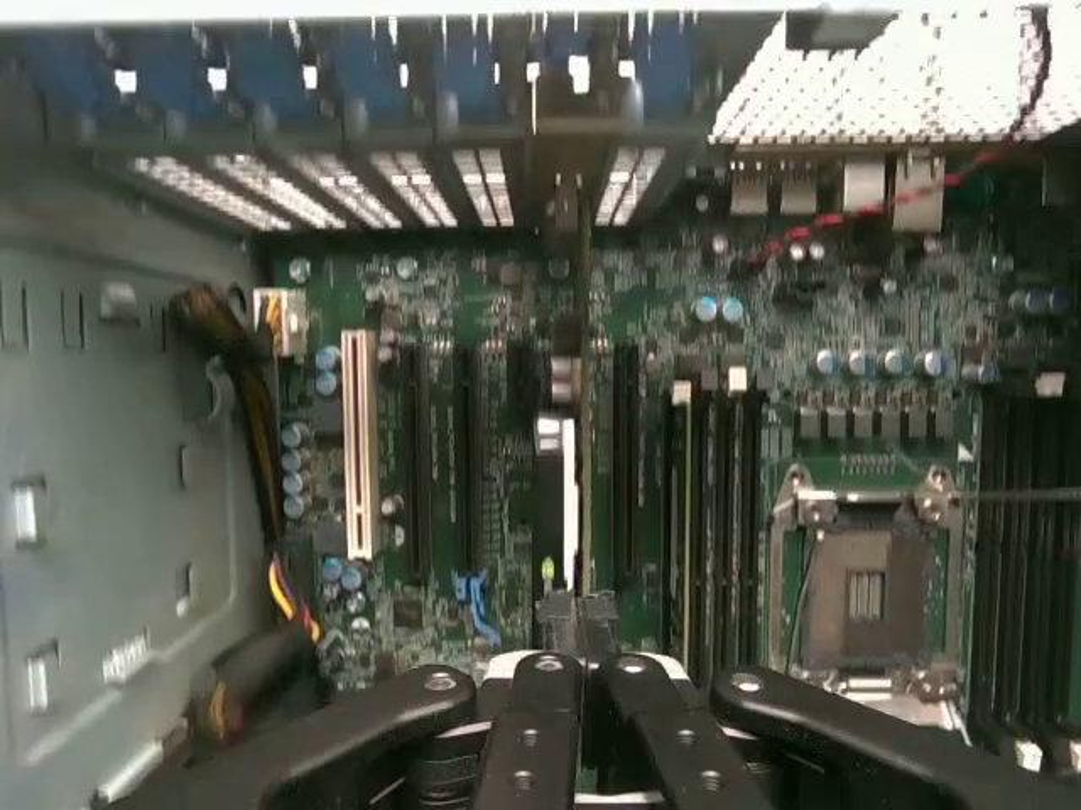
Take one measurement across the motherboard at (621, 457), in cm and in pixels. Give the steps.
True size ≈ 27.2 cm
Edge pixels: (284, 457), (982, 457)
Apparent size = 982 - 284 = 698 px
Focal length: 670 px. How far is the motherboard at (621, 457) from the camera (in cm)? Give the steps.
Distance from the camera = focal length × true size / apparent size = 670 × 27.2 / 698 = 26.1 cm
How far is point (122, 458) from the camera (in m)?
0.177
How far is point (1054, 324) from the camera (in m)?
0.254
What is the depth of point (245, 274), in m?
0.249
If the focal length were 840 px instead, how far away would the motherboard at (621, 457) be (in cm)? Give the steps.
Distance from the camera = focal length × true size / apparent size = 840 × 27.2 / 698 = 32.7 cm
